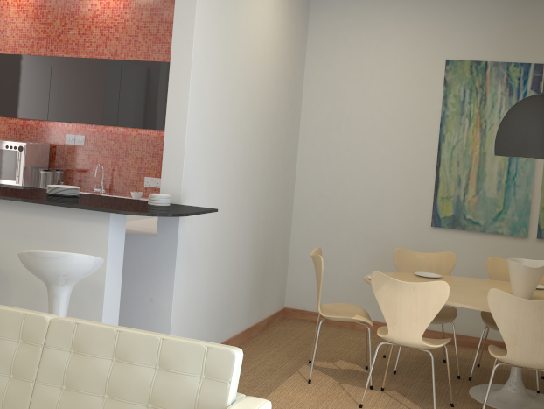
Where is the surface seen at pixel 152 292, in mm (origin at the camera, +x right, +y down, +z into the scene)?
(-791, 583, 5169)

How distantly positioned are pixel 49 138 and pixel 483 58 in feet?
14.9

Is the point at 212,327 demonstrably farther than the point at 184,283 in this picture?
Yes

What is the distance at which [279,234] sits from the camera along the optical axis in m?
7.11

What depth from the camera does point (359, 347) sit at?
664cm

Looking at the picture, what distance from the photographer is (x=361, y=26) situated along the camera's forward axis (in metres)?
7.12

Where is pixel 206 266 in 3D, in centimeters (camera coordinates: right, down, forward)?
(-47, 44, 559)

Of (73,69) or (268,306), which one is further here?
(73,69)

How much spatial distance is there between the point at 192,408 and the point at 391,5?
5.13 meters

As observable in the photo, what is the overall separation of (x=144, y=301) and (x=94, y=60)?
11.0 ft

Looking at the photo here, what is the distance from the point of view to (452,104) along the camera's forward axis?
22.5ft

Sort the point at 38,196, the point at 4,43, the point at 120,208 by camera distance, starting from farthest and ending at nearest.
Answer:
1. the point at 4,43
2. the point at 38,196
3. the point at 120,208

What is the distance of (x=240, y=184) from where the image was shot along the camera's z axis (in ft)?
19.8

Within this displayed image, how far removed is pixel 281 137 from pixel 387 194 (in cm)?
113

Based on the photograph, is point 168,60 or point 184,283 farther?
point 168,60

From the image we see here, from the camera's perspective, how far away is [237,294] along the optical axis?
6.24 metres

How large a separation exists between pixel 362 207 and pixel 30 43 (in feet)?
13.3

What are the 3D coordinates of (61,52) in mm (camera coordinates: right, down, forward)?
(-2245, -1615, 8186)

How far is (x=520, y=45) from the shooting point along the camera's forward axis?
6.67 metres

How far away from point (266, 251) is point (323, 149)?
1.18 metres

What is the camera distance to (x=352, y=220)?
7.25m

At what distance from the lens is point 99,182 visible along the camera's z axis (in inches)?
319

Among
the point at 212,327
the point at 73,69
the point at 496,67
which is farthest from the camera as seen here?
the point at 73,69
